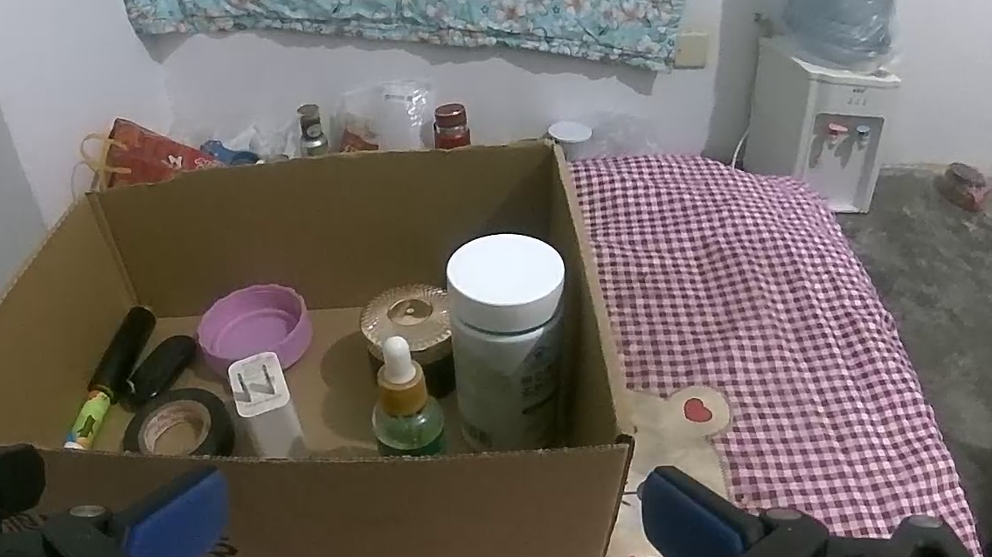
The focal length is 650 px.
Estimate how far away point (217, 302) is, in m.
0.416
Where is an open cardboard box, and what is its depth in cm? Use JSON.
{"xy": [407, 528], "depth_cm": 23.0}
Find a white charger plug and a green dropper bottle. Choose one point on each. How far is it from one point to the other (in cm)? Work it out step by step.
White charger plug: at (267, 410), depth: about 31.0 cm
Green dropper bottle: at (407, 406), depth: about 27.4 cm
Gap across the image: about 7.1 cm
Depth gap = 31.0 - 27.4 = 3.6 cm
Straight-line distance = sqrt(gap across the image^2 + depth gap^2) = sqrt(7.1^2 + 3.6^2) = 8.0 cm
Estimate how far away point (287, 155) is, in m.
1.433
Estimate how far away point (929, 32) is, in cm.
114.7
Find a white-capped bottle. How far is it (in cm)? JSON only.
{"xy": [508, 345], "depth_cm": 27.3}
